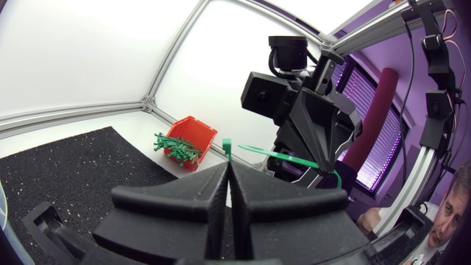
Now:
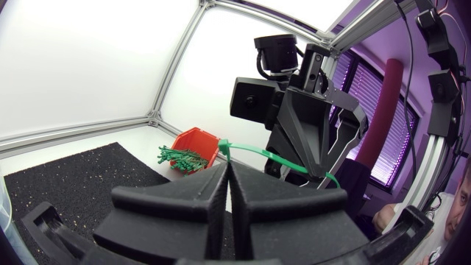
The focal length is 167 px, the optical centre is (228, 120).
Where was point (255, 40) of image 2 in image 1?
[270, 37]
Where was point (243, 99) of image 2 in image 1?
[256, 94]
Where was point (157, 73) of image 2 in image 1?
[156, 58]
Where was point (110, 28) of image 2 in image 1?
[115, 8]
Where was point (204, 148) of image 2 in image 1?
[198, 137]
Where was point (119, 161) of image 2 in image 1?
[113, 146]
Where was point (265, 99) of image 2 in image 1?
[276, 95]
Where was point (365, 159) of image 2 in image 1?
[352, 162]
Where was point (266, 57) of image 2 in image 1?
[278, 56]
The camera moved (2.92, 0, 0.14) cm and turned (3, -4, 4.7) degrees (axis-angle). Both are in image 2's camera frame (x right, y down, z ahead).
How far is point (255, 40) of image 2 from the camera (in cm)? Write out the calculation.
In image 1: (270, 37)
Lens distortion: too large to triangulate
Estimated depth ≈ 21.8 cm
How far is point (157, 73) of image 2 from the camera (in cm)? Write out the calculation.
In image 1: (156, 58)
Lens distortion: too large to triangulate
Estimated depth ≈ 76.6 cm
